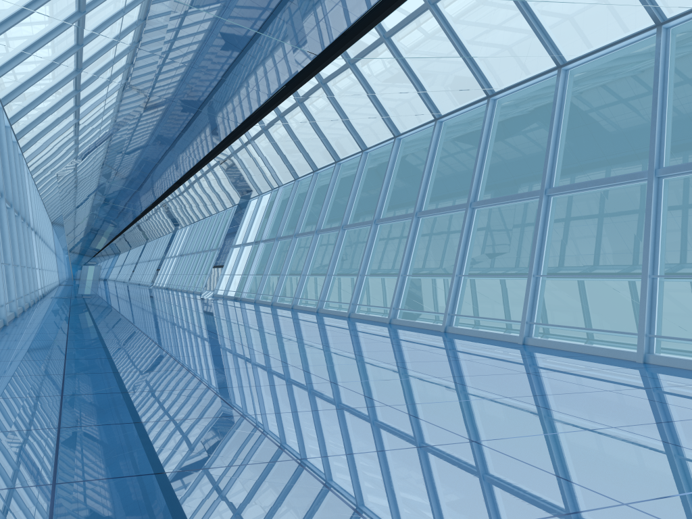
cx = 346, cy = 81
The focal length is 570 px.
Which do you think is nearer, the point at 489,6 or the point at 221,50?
the point at 489,6

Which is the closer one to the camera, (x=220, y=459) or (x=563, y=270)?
(x=220, y=459)

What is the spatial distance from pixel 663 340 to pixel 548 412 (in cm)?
5355

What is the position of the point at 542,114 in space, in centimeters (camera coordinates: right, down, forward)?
(1750, 296, 5083)

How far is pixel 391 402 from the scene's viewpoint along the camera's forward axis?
3.98m

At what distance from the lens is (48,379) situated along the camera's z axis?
14.8 feet

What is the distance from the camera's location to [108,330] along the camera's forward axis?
8.70 m

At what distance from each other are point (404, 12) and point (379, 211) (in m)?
9.17

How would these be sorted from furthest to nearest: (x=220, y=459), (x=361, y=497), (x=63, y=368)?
(x=63, y=368), (x=220, y=459), (x=361, y=497)

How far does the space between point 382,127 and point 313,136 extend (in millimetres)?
1639

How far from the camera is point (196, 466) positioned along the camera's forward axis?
2522 mm

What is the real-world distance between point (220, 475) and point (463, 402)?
7.23 feet

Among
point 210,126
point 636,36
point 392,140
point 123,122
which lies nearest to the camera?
point 636,36

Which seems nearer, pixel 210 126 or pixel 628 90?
pixel 210 126

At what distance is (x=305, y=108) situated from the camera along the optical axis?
33.5 feet

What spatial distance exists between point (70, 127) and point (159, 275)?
2843cm

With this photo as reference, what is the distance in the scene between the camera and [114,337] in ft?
25.2

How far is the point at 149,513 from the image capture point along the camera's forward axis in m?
2.01

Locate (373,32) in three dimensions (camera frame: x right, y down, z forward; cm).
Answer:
(32, -58, 674)

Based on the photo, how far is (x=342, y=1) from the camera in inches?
240

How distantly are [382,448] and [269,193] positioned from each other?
21.8 meters

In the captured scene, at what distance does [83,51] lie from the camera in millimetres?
9086

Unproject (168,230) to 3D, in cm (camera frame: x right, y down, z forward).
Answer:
(-1432, 1207, 4619)
